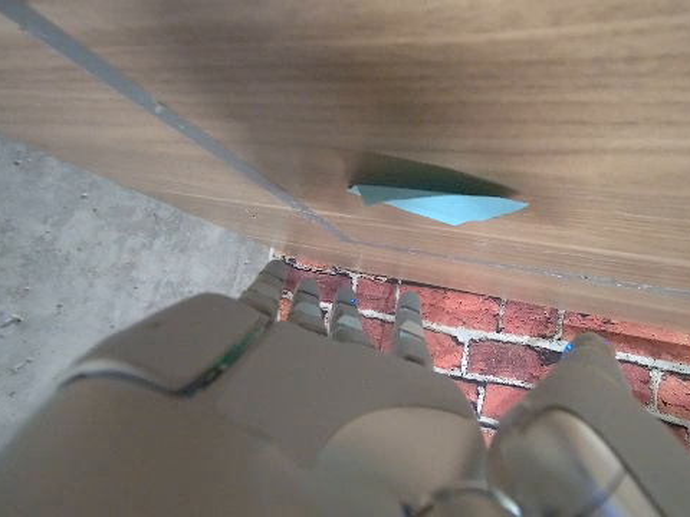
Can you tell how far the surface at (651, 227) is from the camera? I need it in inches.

5.3

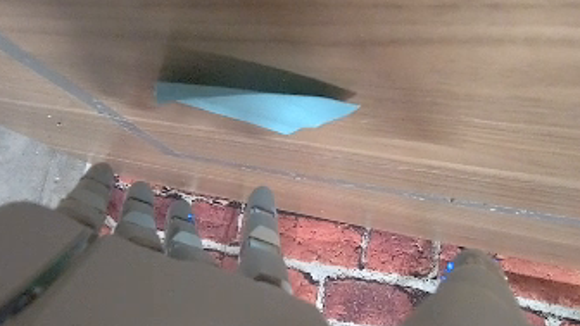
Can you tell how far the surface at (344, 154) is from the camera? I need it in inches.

9.1

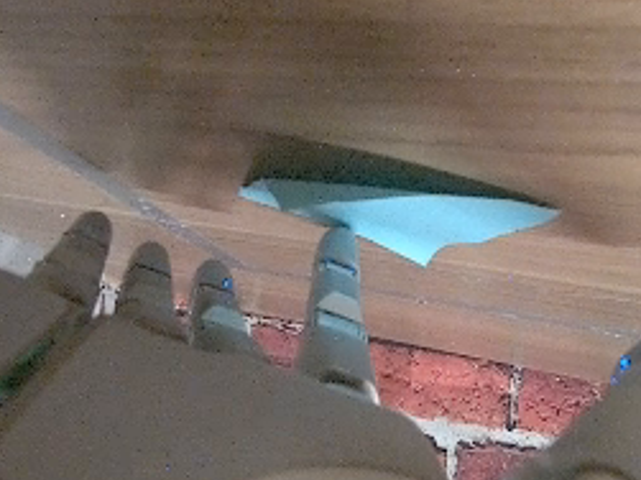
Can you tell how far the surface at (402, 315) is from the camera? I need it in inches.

15.4

